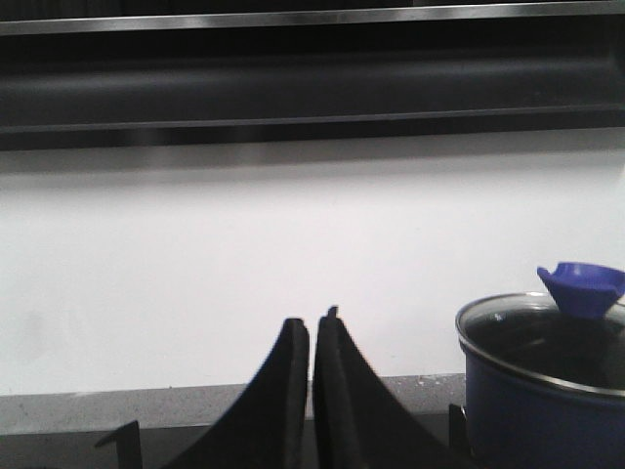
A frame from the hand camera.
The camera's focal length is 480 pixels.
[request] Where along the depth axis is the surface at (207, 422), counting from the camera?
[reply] 52.8 centimetres
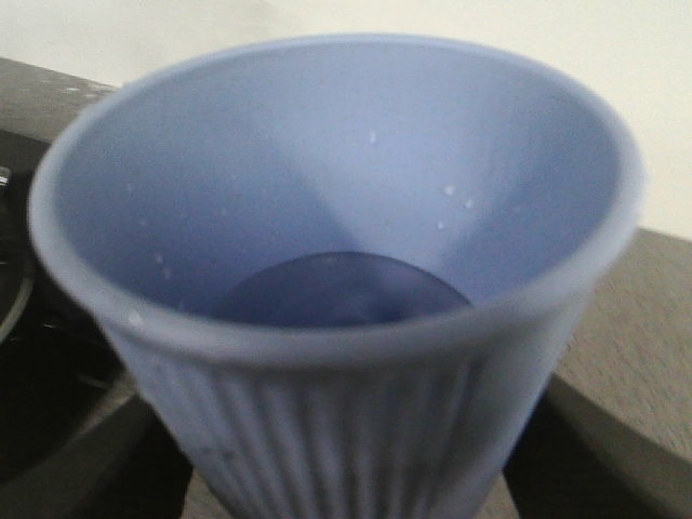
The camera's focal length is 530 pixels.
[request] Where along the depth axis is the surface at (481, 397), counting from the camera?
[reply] 6.1 centimetres
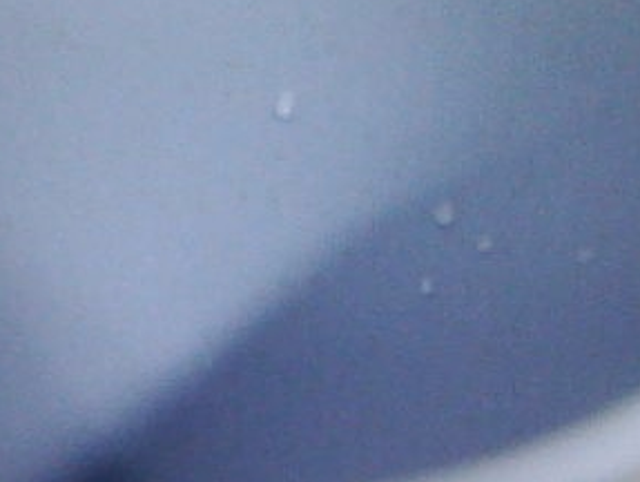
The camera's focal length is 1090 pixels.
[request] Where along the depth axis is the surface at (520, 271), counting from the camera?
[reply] 11.0 centimetres
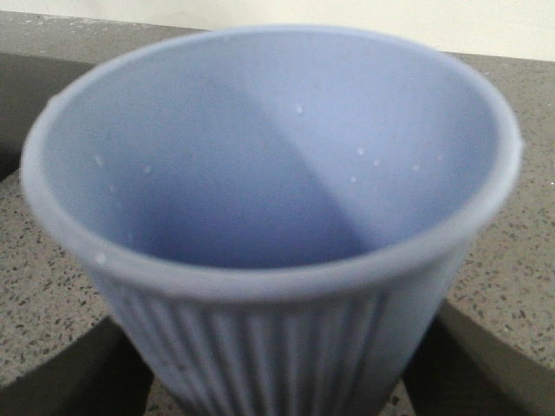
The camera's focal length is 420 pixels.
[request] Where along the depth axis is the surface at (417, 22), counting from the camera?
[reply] 32.5 centimetres
